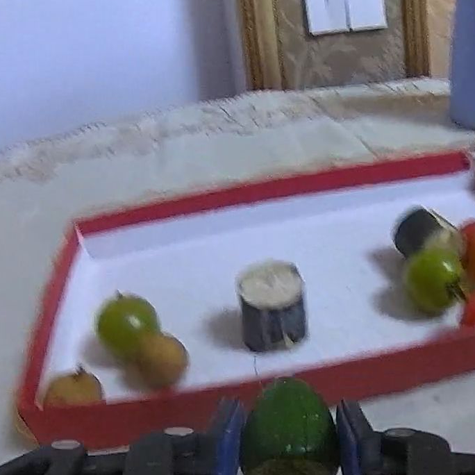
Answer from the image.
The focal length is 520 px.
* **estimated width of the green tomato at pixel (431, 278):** 1.2 inches
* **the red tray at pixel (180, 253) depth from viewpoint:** 14.0 inches
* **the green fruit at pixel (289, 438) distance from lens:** 4.9 inches
